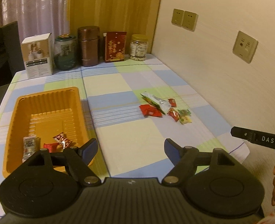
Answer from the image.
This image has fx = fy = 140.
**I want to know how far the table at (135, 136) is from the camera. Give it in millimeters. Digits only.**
373

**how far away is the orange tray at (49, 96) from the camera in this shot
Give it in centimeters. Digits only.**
35.8

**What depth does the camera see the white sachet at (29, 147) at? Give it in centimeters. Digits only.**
25.4

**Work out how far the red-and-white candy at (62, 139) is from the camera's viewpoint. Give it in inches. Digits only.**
12.1

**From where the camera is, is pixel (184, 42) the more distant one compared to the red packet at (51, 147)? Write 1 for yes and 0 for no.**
1

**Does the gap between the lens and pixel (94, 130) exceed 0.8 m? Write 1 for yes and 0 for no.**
0

